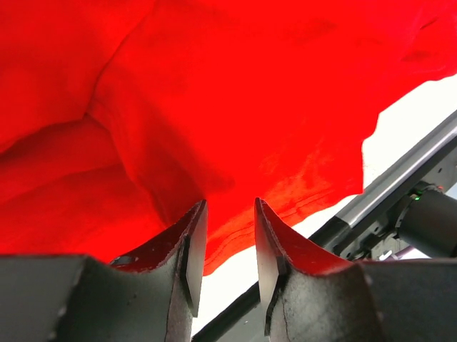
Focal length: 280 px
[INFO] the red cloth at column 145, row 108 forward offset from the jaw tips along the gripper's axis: 17 mm
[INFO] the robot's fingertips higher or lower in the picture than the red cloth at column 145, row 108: Lower
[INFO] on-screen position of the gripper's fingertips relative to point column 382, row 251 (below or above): Above
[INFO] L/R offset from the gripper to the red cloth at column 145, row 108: Left 36 mm
